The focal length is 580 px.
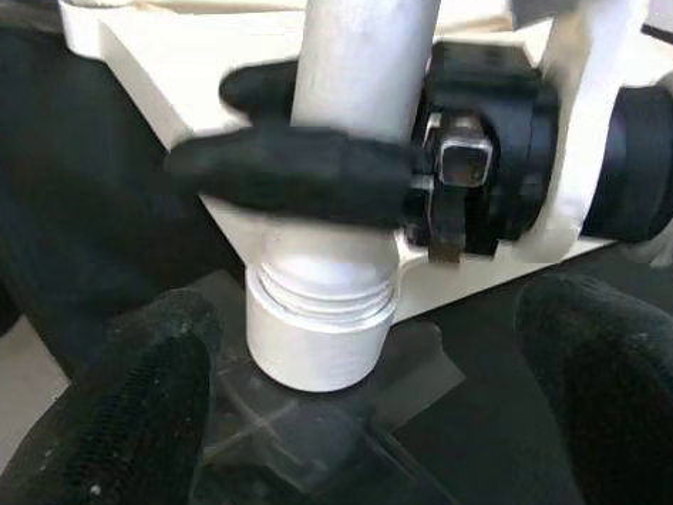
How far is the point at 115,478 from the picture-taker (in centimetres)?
6.1

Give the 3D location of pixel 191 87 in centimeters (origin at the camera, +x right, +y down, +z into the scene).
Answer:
(-7.8, -8.8, 30.9)

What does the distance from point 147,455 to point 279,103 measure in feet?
0.45

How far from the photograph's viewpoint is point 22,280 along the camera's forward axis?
0.23m

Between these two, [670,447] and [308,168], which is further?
[308,168]

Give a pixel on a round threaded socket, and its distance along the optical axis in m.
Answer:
(315, 319), 0.188 m

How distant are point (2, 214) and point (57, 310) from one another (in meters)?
0.07

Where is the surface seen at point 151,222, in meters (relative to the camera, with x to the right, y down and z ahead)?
(-0.085, -0.014, 0.267)

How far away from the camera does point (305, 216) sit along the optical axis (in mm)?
144

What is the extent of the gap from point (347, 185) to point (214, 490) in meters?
0.10

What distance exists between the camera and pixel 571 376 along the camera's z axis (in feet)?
0.27

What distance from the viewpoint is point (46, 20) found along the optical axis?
1.412ft

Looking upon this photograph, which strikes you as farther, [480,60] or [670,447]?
[480,60]

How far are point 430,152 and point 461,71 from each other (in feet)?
0.08

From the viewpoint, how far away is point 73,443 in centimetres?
6.2

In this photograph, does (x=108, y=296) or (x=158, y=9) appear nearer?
(x=108, y=296)

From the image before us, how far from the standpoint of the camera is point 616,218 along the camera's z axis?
0.15 meters

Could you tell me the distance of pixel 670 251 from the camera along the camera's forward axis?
0.15 metres
